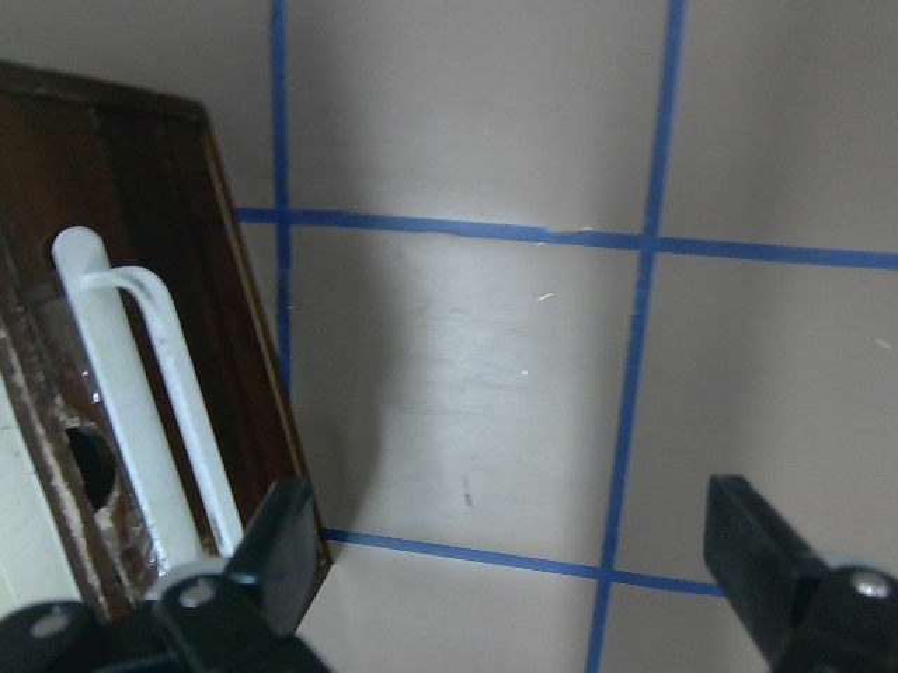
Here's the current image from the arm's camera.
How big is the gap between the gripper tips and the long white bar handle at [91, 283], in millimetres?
223

